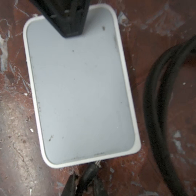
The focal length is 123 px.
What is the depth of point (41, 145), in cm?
8.7
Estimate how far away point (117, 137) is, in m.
0.086
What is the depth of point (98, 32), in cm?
9.0
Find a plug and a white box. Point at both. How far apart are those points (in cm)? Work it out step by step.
Plug: pixel (89, 173), depth ≈ 9.4 cm
White box: pixel (78, 90), depth ≈ 8.9 cm
Difference across the image ≈ 5.9 cm
Depth difference = 9.4 - 8.9 = 0.5 cm
Straight-line distance = √(difference across the image² + depth difference²) = √(5.9² + 0.5²) = 5.9 cm
